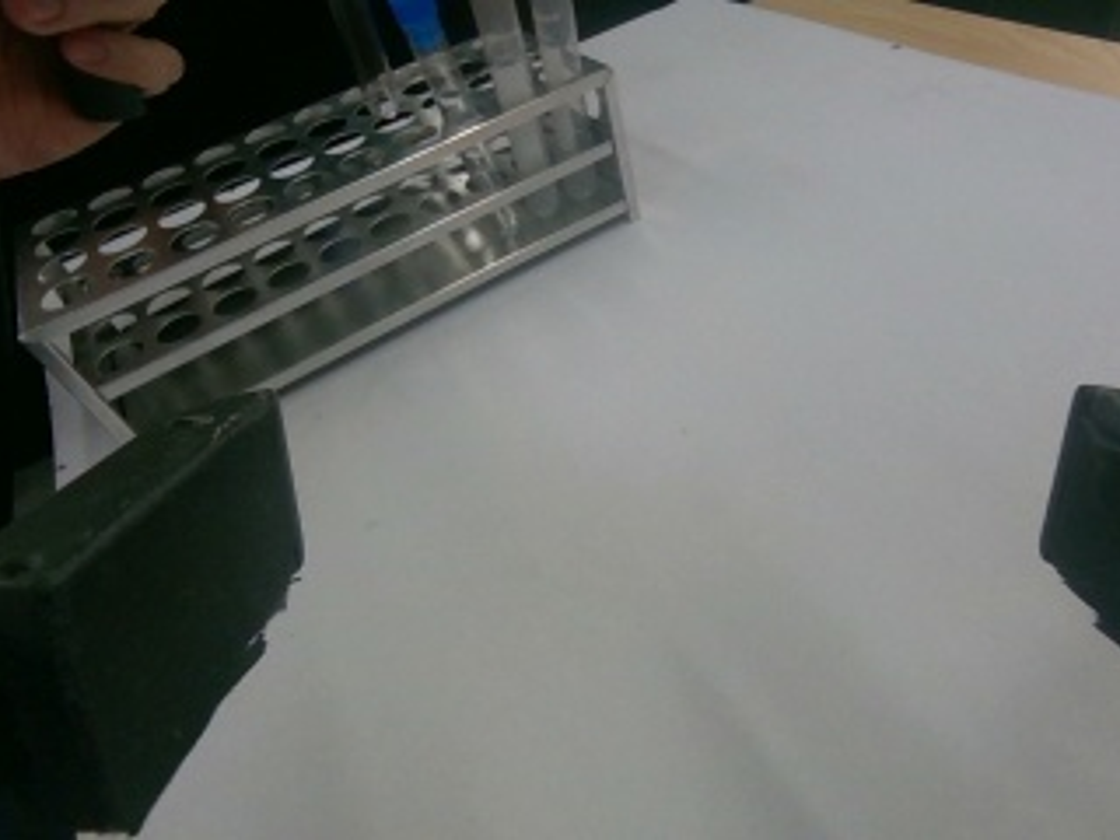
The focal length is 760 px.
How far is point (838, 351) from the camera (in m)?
0.279
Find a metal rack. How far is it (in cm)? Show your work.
Position in the image: (225, 323)
Edge pixels: (37, 355), (618, 110)
Size in the image = sqrt((618 - 37)**2 + (355 - 110)**2) = 631 px
Physical size ~ 24.2 cm
Distance = focal length * physical size / size in the image = 760 * 24.2 / 631 = 29.1 cm
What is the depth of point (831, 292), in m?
0.303
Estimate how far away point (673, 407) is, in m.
0.275
